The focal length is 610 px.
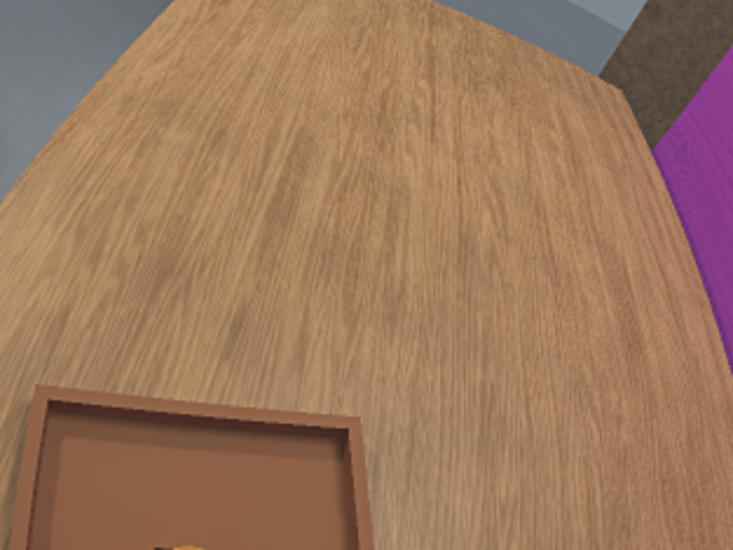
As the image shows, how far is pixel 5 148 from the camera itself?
125.7 cm

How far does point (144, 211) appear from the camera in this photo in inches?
14.99

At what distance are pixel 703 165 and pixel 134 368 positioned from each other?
0.847 metres

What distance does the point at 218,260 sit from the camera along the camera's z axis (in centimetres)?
37.6

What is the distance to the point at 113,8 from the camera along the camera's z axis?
1823 mm

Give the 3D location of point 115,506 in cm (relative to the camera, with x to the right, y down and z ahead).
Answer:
(-11.6, 10.6, 25.2)

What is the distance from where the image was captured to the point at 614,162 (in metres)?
0.692

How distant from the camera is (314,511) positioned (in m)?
0.287

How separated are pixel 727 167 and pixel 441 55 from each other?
0.440m

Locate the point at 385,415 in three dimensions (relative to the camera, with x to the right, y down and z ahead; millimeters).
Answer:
(11, 80, 344)

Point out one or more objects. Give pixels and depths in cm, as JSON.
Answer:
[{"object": "tray", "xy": [214, 497], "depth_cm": 27.3}]

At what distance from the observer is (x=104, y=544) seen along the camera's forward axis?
9.39 inches

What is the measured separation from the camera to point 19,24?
1610 millimetres
